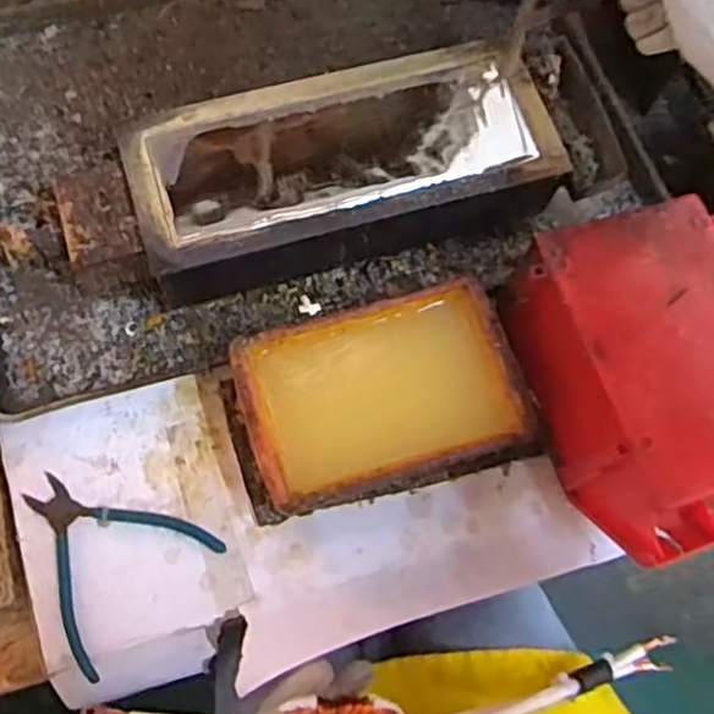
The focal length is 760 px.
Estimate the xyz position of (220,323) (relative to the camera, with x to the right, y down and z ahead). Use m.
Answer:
(-0.114, -0.028, 0.625)

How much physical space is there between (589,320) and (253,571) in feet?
0.994

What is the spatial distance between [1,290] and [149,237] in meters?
0.158

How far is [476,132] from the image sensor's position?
0.615 metres

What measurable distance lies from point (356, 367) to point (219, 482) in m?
0.141

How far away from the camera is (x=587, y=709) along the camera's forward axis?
0.579m

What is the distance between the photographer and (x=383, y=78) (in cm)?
62.3

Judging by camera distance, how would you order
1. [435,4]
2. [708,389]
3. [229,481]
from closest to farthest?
[708,389] → [229,481] → [435,4]

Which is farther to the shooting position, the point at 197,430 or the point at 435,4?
the point at 435,4

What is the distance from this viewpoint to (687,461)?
1.676 ft

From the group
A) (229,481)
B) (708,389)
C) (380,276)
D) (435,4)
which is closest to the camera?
(708,389)

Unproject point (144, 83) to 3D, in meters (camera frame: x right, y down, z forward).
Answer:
(-0.202, -0.259, 0.705)

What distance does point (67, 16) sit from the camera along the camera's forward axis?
0.715 metres

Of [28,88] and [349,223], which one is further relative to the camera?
[28,88]

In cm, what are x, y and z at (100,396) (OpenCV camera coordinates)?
(-20.6, 3.2, 59.9)

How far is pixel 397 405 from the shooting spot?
22.31 inches

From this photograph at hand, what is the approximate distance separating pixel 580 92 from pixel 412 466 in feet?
1.163

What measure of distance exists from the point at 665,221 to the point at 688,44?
0.479 ft

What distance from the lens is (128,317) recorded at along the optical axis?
24.50 inches

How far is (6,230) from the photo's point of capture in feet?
1.949

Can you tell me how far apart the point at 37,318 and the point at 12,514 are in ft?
0.523

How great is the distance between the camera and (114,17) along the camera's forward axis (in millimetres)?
722

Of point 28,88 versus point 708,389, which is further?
point 28,88
